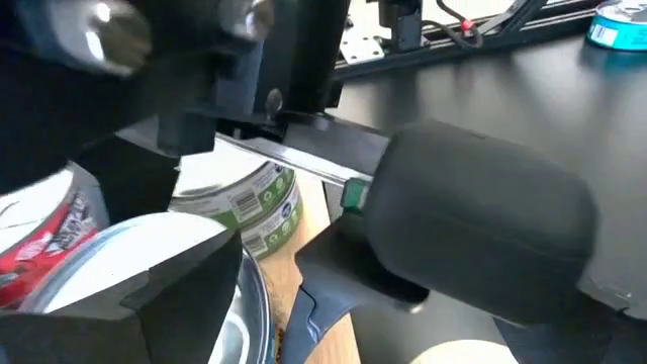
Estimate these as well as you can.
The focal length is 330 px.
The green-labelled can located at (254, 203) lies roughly 9.0 cm from the fingertips.
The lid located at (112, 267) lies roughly 9.6 cm from the fingertips.
